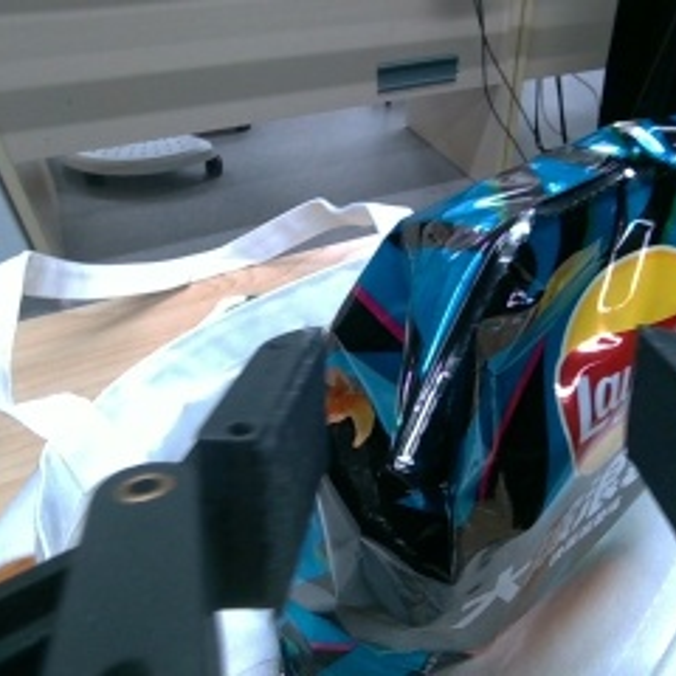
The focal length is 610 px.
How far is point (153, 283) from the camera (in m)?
0.406
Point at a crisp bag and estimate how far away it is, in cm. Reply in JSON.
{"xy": [578, 249], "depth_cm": 11.1}
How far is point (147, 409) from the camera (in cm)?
25.5
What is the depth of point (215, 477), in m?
0.070
